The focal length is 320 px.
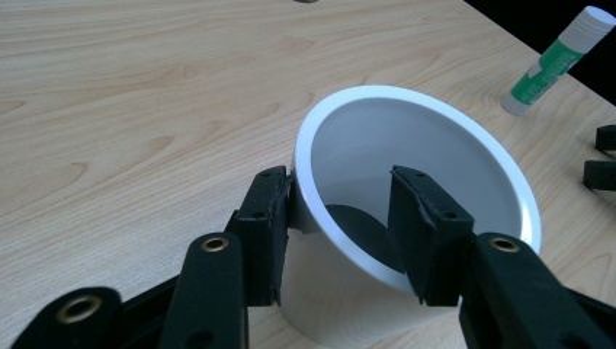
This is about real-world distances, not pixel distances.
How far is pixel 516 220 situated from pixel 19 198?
0.738ft

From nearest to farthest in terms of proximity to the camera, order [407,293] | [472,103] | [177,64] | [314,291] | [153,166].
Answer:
[407,293] < [314,291] < [153,166] < [177,64] < [472,103]

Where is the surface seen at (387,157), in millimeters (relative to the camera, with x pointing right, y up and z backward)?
(36, 8, -145)

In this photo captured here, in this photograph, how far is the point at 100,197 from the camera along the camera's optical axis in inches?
6.88

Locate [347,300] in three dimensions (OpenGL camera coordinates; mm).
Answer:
(11, -36, -89)

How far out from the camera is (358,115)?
0.115 meters

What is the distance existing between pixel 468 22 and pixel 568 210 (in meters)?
0.284

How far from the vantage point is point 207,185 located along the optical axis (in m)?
0.193

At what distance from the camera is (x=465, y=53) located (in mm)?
364

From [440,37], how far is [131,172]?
362 millimetres

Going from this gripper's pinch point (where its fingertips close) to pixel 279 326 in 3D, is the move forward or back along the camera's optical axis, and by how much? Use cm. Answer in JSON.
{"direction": "forward", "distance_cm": 4.3}

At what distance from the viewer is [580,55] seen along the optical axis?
0.846 ft

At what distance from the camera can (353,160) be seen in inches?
5.84

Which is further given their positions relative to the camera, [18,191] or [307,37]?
[307,37]

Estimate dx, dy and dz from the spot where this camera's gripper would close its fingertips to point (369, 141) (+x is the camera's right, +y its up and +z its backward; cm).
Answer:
(1.7, 2.2, -2.2)

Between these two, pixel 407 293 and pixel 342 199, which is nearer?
pixel 407 293

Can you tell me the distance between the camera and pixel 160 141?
20.4 centimetres

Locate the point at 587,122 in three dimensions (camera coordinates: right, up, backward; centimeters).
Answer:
(29.8, 5.5, -33.3)

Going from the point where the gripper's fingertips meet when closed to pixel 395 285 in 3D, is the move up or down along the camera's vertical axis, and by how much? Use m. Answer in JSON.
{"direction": "down", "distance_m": 0.019}

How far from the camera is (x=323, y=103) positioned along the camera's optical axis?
0.099 m

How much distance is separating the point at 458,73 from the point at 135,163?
1.043 ft

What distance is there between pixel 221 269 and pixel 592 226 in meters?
0.302

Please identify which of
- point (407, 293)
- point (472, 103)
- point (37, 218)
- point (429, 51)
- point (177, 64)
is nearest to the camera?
point (407, 293)

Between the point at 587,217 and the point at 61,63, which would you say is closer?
the point at 61,63

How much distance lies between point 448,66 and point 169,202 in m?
0.309

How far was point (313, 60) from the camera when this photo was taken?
291 mm

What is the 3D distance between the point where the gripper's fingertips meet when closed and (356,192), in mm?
59
